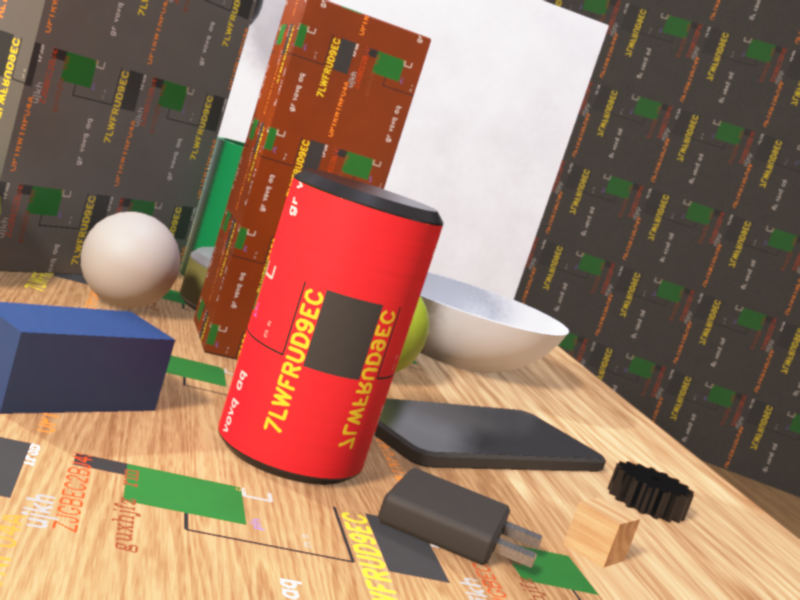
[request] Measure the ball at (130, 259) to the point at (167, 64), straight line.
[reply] That's roughly 14.7 cm.
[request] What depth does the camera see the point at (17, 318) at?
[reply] The camera is 38.0 cm from the point at (17, 318).
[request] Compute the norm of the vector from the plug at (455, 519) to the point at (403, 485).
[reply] I get 2.9 cm.
